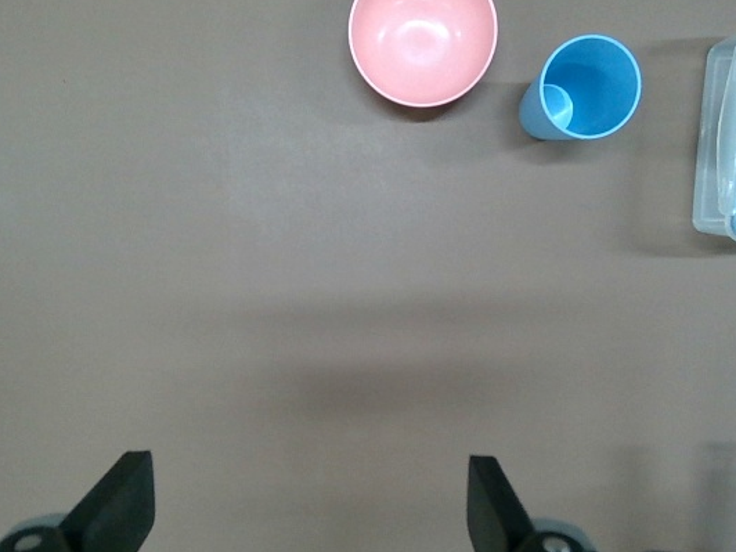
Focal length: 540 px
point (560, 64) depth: 0.488 m
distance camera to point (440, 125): 0.551 m
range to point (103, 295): 0.560 m
